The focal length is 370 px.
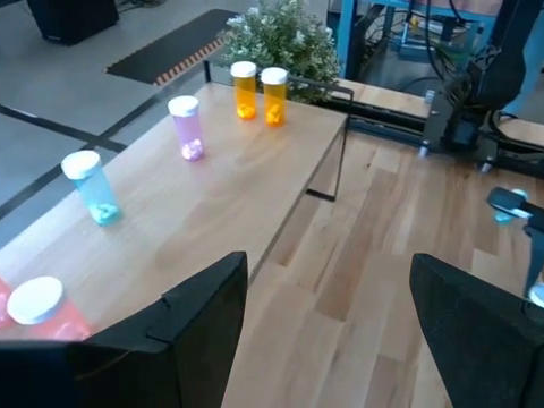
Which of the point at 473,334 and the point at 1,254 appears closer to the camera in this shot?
the point at 473,334

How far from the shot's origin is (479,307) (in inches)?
2.79

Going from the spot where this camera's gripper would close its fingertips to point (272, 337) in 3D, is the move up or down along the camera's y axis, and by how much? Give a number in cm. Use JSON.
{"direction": "down", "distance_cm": 12.7}

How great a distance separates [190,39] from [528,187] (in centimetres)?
303.8

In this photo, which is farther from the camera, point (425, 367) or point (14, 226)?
point (14, 226)

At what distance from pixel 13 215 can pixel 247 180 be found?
1758 millimetres

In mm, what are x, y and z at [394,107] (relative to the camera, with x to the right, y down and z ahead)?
(250, -197, 727)

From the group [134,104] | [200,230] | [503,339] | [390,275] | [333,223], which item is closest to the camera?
[503,339]

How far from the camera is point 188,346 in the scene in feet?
0.204

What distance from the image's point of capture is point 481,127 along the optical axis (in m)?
0.590

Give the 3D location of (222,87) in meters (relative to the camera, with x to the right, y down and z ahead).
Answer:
(-0.064, -0.154, 0.496)

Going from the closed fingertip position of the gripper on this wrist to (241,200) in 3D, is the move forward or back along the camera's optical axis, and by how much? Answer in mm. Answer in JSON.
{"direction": "forward", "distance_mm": 237}

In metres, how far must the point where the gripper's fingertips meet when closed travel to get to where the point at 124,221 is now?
0.265

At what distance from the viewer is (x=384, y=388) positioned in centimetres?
36.0

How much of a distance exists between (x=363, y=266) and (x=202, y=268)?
0.247m

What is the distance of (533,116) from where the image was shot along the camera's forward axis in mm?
2168

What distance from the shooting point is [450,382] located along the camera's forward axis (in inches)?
3.24

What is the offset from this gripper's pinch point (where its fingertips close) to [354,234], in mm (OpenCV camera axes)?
(96, 22, 398)

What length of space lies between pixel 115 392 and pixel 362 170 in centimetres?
59.0

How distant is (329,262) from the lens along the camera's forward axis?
18.65 inches

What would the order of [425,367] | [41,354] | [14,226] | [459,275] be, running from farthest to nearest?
[14,226]
[425,367]
[459,275]
[41,354]

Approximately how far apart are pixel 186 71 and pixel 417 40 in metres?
1.622

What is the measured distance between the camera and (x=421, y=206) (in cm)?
54.1

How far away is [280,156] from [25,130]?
7.531 feet

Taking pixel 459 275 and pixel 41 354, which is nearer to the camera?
pixel 41 354

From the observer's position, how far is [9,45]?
2.946 meters

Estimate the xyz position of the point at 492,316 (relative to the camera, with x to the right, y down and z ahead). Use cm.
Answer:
(4.2, 2.2, 6.7)
